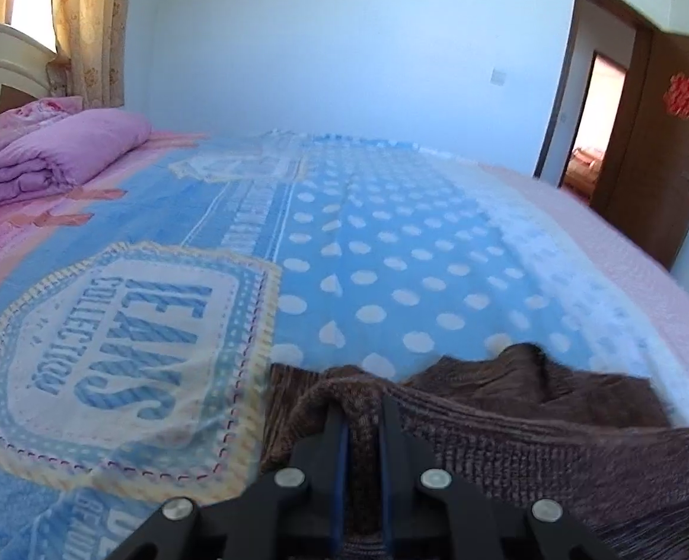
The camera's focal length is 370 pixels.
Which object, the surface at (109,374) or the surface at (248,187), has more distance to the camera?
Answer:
surface at (248,187)
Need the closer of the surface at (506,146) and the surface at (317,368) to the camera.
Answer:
surface at (317,368)
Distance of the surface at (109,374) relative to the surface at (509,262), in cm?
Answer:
53.0
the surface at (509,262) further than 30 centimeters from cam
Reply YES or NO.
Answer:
YES
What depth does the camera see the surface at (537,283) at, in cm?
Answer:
46.3
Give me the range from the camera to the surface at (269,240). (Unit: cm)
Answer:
46.7
